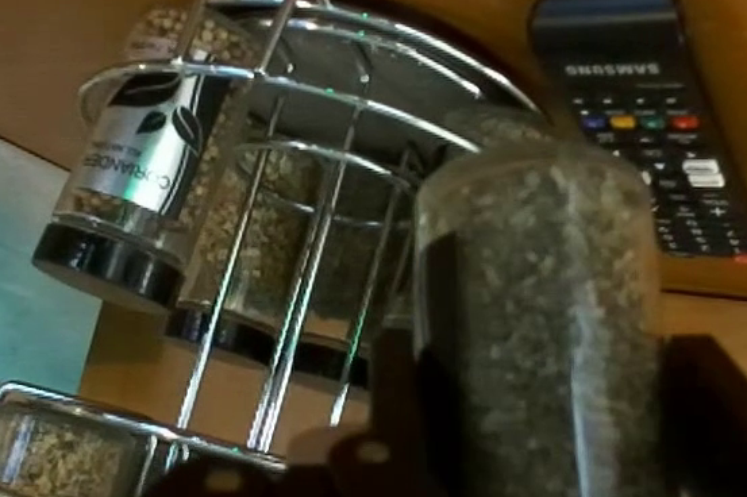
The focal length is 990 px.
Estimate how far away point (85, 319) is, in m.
0.60
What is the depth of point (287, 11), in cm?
28.1
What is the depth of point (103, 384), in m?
0.65
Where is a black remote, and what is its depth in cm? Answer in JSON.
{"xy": [611, 46], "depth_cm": 26.0}
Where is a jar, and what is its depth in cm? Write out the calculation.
Location: (532, 208)
Opposite edges: (453, 384), (656, 369)
Apparent size = √((656 − 453)² + (384 − 369)²) = 204 px
Physical size ≈ 3.2 cm
Depth = focal length × physical size ÷ apparent size = 990 × 3.2 ÷ 204 = 15.5 cm
